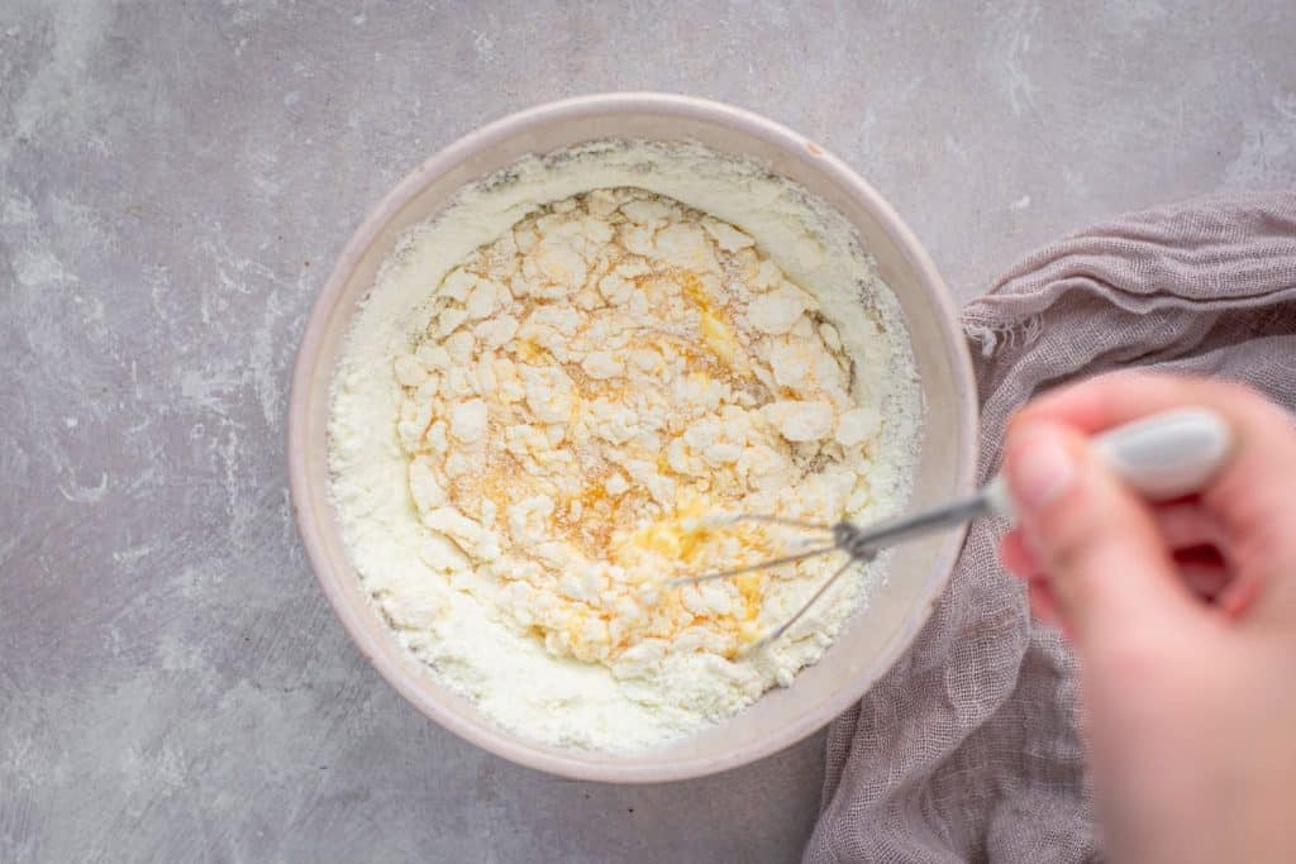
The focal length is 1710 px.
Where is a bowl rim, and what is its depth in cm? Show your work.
Pixel: (311, 371)
Endpoints: (462, 734), (762, 117)
Size in pixels = sqrt((762 - 462)^2 + (734 - 117)^2) = 686 px
Physical size ≈ 22.3 cm
Depth = focal length * physical size / size in pixels = 1710 * 22.3 / 686 = 55.6 cm
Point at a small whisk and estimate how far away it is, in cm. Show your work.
Pixel: (1125, 450)
Endpoints: (666, 583), (1230, 435)
Size in pixels = sqrt((1230 - 666)^2 + (583 - 435)^2) = 583 px
Physical size ≈ 15.1 cm
Depth = focal length * physical size / size in pixels = 1710 * 15.1 / 583 = 44.3 cm
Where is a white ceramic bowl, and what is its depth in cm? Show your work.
Pixel: (930, 477)
Endpoints: (381, 208), (915, 633)
Size in pixels = sqrt((915 - 381)^2 + (633 - 208)^2) = 682 px
Physical size ≈ 22.4 cm
Depth = focal length * physical size / size in pixels = 1710 * 22.4 / 682 = 56.2 cm
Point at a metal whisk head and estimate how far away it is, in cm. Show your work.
Pixel: (843, 542)
Endpoints: (666, 586), (990, 500)
Size in pixels = sqrt((990 - 666)^2 + (586 - 500)^2) = 335 px
Physical size ≈ 9.3 cm
Depth = focal length * physical size / size in pixels = 1710 * 9.3 / 335 = 47.5 cm
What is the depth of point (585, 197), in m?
0.605
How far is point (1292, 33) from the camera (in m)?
0.637
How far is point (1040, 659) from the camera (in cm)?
62.0
